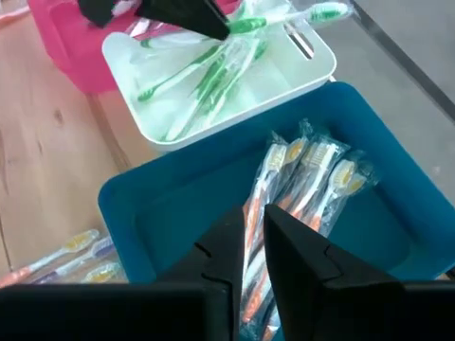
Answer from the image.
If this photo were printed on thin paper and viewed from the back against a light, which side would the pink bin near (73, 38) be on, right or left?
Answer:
right
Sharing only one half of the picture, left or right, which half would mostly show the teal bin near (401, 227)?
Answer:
right
